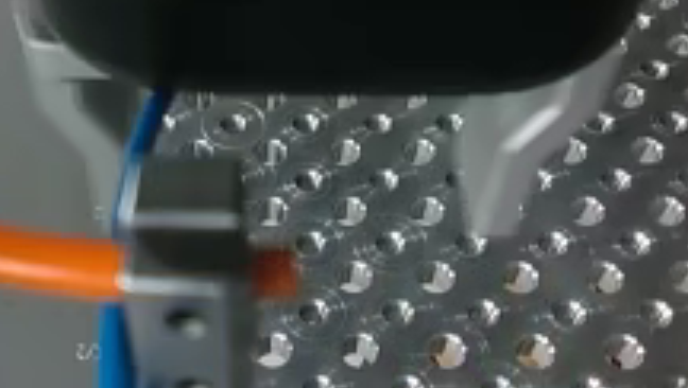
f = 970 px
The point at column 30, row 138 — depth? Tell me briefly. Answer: About 10.2 inches.
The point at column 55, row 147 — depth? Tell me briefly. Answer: About 10.1 inches.
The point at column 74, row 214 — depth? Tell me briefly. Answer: About 9.6 inches.
